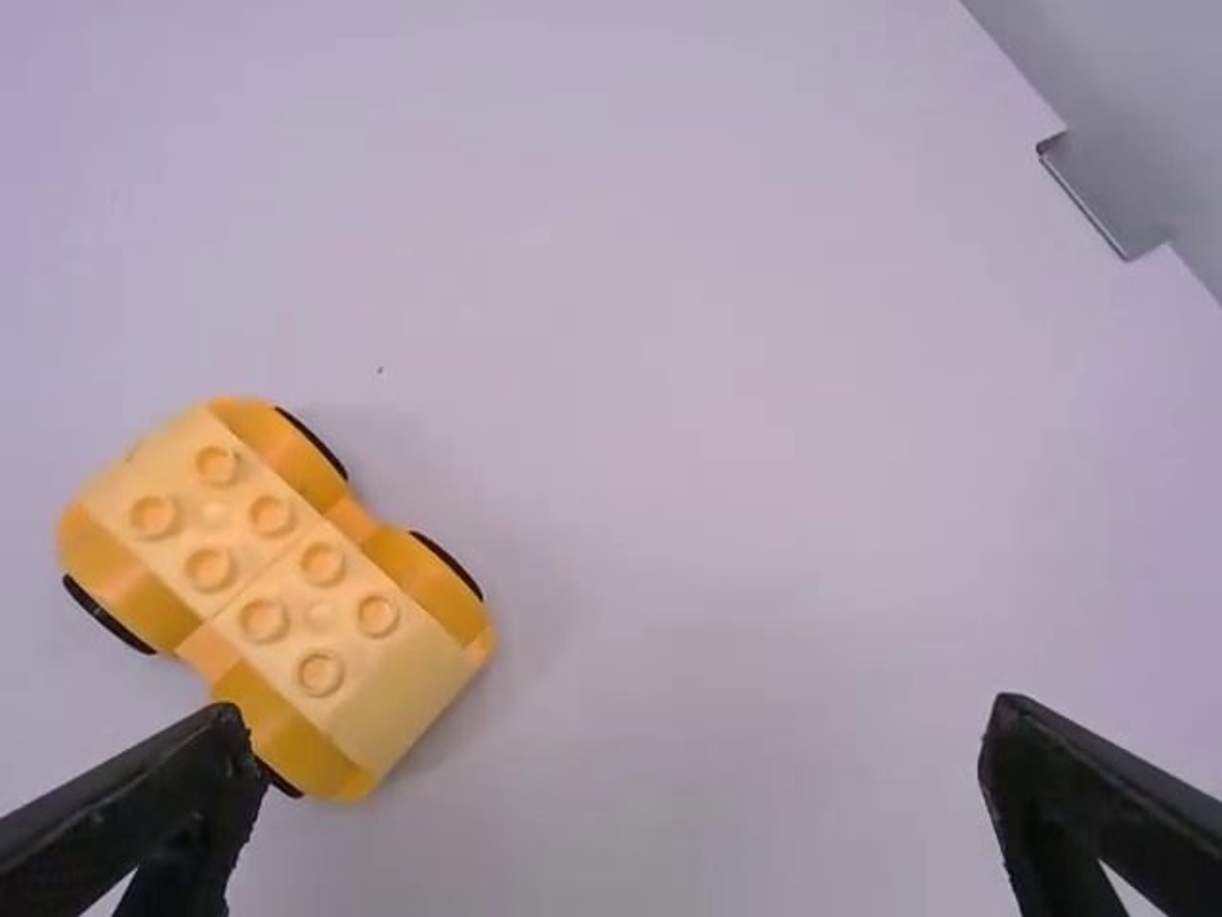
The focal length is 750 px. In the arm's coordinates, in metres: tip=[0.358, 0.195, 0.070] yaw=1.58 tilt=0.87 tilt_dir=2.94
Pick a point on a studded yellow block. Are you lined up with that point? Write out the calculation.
Studded yellow block: at (222, 543)
Going straight down, the gripper lands at: (522, 760)
Error right in the image ~ -0.070 m
Error up in the image ~ 0.042 m
Image right, in the arm's axes = (cos(yaw), sin(yaw)) = (cos(1.58), sin(1.58)) = (-0.009, 1.000)
Image up, in the arm's axes = (-sin(yaw), cos(yaw)) = (-1.000, -0.009)
Move = error right * image right + error up * image up = -0.070 * (-0.009, 1.000) + 0.042 * (-1.000, -0.009) = (-0.041, -0.070) m
Goal = tip + move = (0.358, 0.195) + (-0.041, -0.070) = (0.317, 0.125) m
Distance to move = sqrt((-0.041)**2 + (-0.070)**2) = 0.081 m
Lined up (within 0.02 m)? 0.081 >= 0.02, so no
